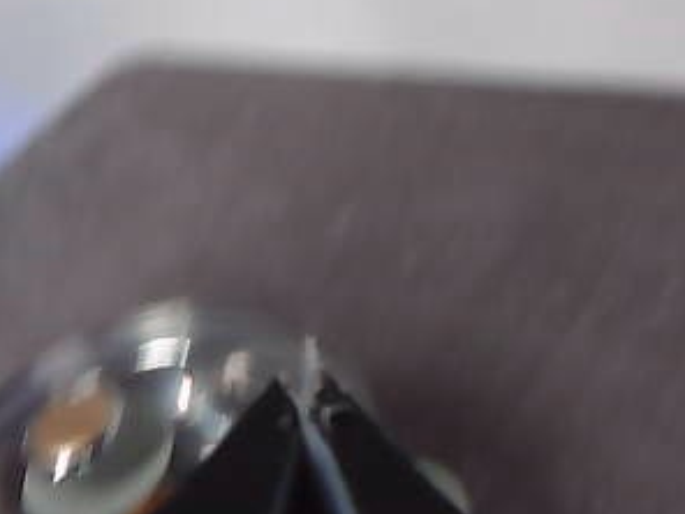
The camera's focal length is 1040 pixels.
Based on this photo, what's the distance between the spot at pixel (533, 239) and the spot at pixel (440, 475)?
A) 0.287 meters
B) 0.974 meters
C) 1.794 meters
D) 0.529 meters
A)
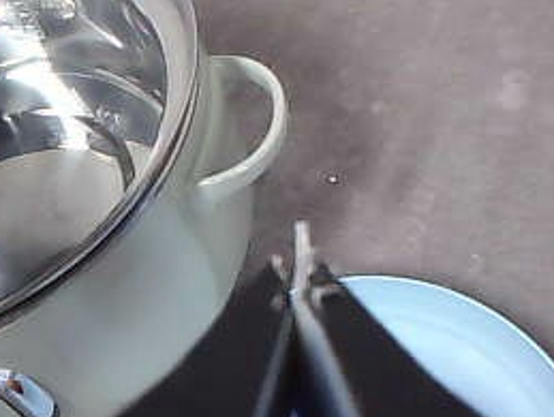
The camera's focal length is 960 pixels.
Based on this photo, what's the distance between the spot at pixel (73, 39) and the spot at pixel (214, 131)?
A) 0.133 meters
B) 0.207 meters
A)
